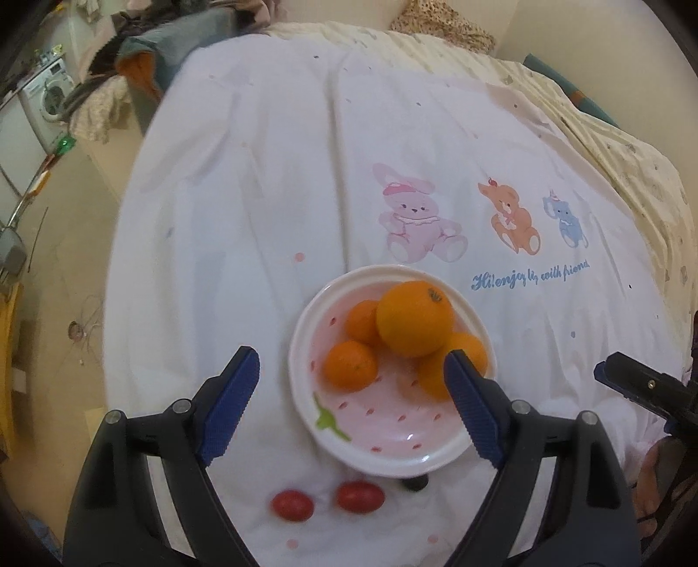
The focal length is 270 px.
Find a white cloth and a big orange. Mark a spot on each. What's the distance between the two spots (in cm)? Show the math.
White cloth: pixel (267, 138), depth ≈ 33.0 cm
Big orange: pixel (413, 313), depth ≈ 18.9 cm
Offset across the image ≈ 27.7 cm
Depth offset = 33.0 - 18.9 = 14.1 cm
Distance = √(offset across the image² + depth offset²) = √(27.7² + 14.1²) = 31.1 cm
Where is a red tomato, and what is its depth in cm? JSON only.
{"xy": [360, 496], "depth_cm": 16.3}
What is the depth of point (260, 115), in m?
0.347
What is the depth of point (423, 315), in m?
0.188
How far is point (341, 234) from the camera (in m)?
0.292
